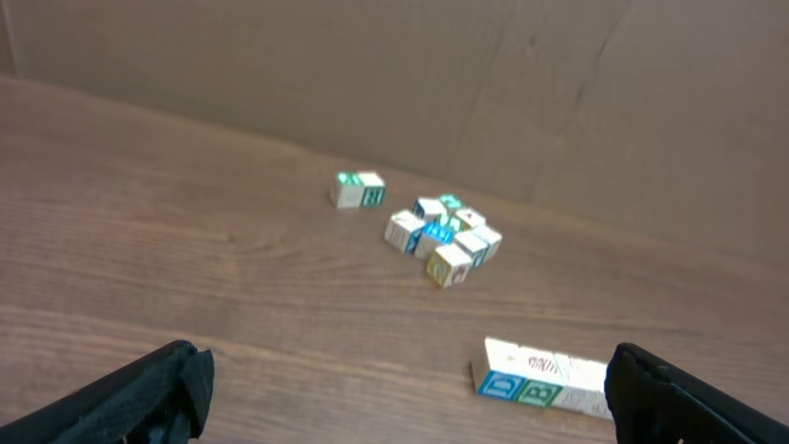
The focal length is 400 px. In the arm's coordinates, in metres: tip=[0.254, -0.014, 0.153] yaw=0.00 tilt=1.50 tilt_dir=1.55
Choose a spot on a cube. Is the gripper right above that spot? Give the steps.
Cube: pixel (448, 267)
Where the gripper would land: below the picture
Error right in the picture ≈ 0.095 m
Error up in the picture ≈ 0.253 m
Picture right, in the arm's axes = (cos(yaw), sin(yaw)) = (cos(0.00), sin(0.00)) = (1.000, 0.000)
Picture up, in the arm's axes = (-sin(yaw), cos(yaw)) = (0.000, 1.000)
Move = error right · picture right + error up · picture up = 0.095 · (1.000, 0.000) + 0.253 · (0.000, 1.000) = (0.095, 0.253) m
New position = tip + move = (0.254, -0.014) + (0.095, 0.253) = (0.349, 0.239) m
Distance to move = √(0.095² + 0.253²) = 0.270 m
Lined up (within 0.02 m)? 0.270 ≥ 0.02, so no
